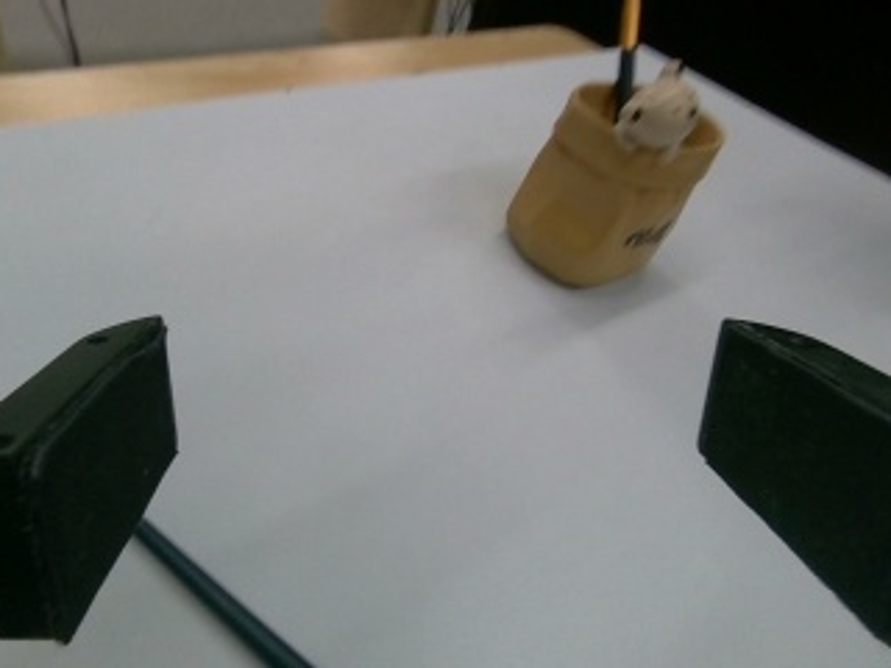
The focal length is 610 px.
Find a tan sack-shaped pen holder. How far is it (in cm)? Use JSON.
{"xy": [602, 193], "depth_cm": 26.8}
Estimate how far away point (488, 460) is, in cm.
22.2
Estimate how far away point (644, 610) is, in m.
0.19
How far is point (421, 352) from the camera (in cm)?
25.4
